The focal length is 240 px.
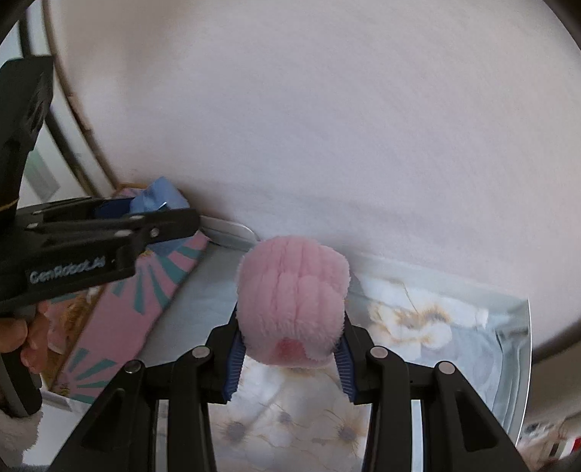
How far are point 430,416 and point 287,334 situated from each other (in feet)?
0.212

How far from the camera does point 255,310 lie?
0.090 m

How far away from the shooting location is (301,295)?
0.092 metres

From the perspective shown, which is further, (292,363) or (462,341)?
(462,341)

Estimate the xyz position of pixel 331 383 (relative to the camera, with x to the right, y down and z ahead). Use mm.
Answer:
(43, 152, 206)

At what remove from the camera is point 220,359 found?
0.072 m

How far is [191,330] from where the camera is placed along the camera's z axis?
0.265 m

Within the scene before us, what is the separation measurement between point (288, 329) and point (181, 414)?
0.171ft

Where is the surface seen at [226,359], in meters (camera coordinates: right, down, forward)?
(-0.022, 0.043, 0.072)

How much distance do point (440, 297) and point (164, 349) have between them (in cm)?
36.2

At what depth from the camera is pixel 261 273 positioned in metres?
0.099

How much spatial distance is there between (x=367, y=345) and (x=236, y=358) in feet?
0.165

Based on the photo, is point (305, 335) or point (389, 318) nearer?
point (305, 335)

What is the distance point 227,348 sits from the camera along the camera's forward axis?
0.254 ft

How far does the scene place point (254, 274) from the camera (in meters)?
0.101

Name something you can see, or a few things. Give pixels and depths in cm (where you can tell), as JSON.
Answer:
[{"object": "fluffy pink roll", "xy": [293, 297], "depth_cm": 9.1}, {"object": "cloth", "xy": [421, 324], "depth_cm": 23.0}, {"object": "white tray", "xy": [524, 370]}, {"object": "blue box", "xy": [158, 196]}]

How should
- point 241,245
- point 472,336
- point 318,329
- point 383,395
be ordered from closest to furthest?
1. point 383,395
2. point 318,329
3. point 472,336
4. point 241,245

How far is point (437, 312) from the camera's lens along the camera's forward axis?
236 millimetres
